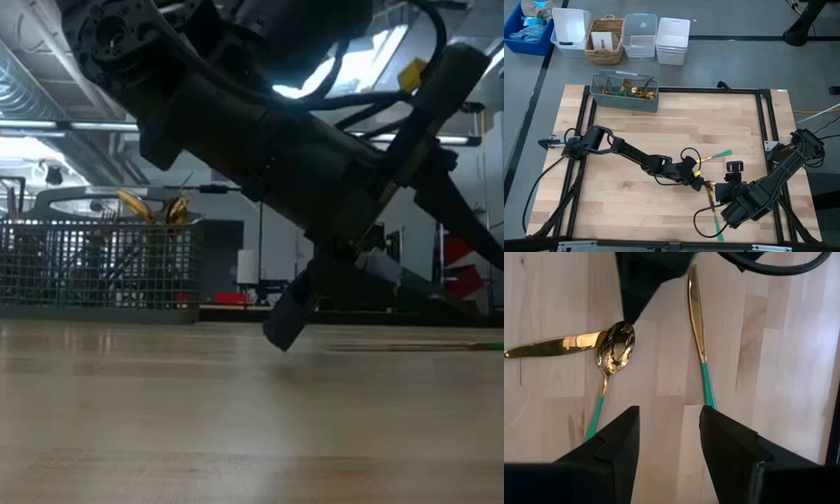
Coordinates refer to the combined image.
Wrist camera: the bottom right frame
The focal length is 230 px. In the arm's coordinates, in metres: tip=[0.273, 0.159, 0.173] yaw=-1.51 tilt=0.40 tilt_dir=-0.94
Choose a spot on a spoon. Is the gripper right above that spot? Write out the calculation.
Spoon: pixel (614, 349)
Where the gripper would land: (609, 371)
Error right in the image ≈ 0.006 m
Error up in the image ≈ 0.027 m
Image right, in the arm's axes = (cos(yaw), sin(yaw)) = (cos(-1.51), sin(-1.51)) = (0.061, -0.998)
Image up, in the arm's axes = (-sin(yaw), cos(yaw)) = (0.998, 0.061)
Move = error right × image right + error up × image up = 0.006 × (0.061, -0.998) + 0.027 × (0.998, 0.061) = (0.027, -0.004) m
Target = tip + move = (0.273, 0.159) + (0.027, -0.004) = (0.300, 0.155) m
Length of the move = √(0.027² + (-0.004)²) = 0.027 m
Lined up (within 0.02 m)? 0.027 ≥ 0.02, so no
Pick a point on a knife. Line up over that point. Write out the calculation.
Knife: pixel (547, 347)
Where the gripper would land: (609, 371)
Error right in the image ≈ -0.069 m
Error up in the image ≈ 0.030 m
Image right, in the arm's axes = (cos(yaw), sin(yaw)) = (cos(-1.51), sin(-1.51)) = (0.061, -0.998)
Image up, in the arm's axes = (-sin(yaw), cos(yaw)) = (0.998, 0.061)
Move = error right × image right + error up × image up = -0.069 × (0.061, -0.998) + 0.030 × (0.998, 0.061) = (0.026, 0.071) m
Target = tip + move = (0.273, 0.159) + (0.026, 0.071) = (0.299, 0.230) m
Length of the move = √(0.026² + 0.071²) = 0.076 m
Lined up before the move (within 0.02 m)? 0.076 ≥ 0.02, so no
